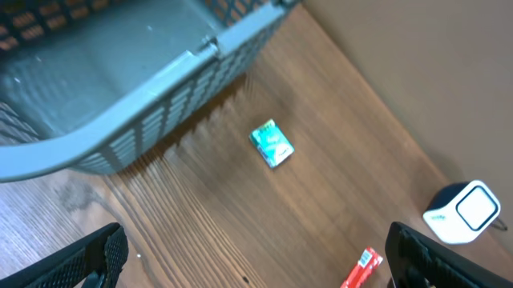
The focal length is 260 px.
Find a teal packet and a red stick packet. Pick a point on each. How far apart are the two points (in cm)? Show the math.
Teal packet: at (271, 143), depth ≈ 47.1 cm
Red stick packet: at (371, 259), depth ≈ 49.9 cm
Offset in the image plane ≈ 29.8 cm
Depth offset = 49.9 - 47.1 = 2.8 cm
Distance = √(offset in the image plane² + depth offset²) = √(29.8² + 2.8²) = 29.9 cm
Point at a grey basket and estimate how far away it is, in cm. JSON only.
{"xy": [107, 79], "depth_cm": 41.5}
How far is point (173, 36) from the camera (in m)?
0.48
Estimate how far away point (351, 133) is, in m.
0.58
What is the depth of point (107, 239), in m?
0.08
